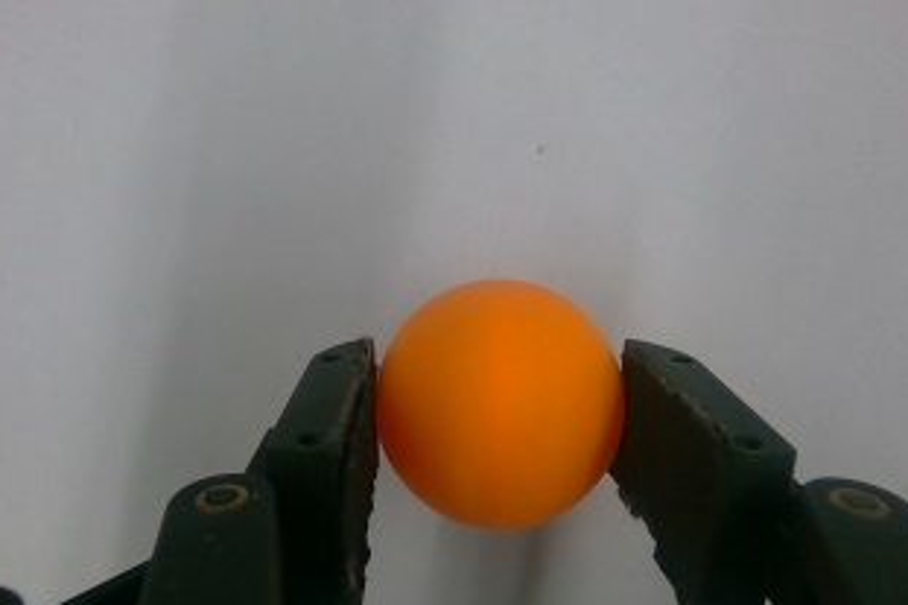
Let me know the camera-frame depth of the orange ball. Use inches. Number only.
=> 3.3
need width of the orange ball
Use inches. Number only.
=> 1.4
